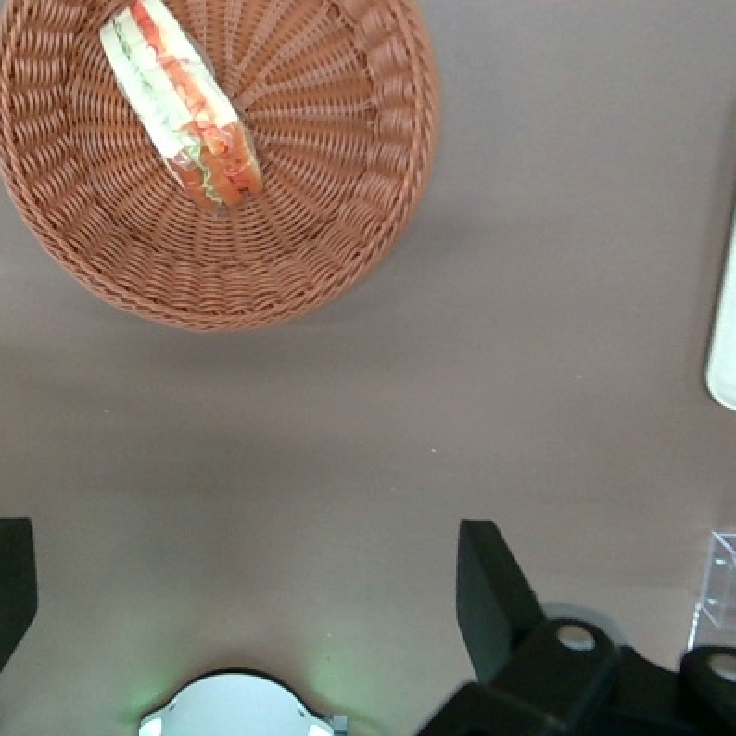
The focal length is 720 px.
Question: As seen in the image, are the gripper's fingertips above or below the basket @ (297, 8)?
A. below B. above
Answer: A. below

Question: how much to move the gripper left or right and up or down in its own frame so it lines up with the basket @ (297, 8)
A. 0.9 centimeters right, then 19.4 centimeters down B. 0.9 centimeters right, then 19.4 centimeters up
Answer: B. 0.9 centimeters right, then 19.4 centimeters up

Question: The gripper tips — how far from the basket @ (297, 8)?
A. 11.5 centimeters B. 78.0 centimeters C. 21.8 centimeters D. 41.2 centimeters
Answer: D. 41.2 centimeters

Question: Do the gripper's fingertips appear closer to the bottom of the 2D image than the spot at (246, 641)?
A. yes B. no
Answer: B. no

